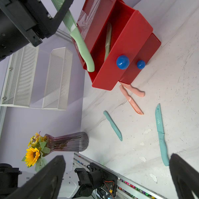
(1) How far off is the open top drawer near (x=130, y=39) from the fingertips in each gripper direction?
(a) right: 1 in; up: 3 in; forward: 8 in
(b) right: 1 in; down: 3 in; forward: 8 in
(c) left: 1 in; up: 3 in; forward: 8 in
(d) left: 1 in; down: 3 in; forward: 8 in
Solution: a
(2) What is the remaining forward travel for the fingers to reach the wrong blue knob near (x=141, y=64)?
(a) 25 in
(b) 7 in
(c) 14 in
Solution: c
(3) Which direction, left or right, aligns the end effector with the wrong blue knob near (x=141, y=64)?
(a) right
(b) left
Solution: a
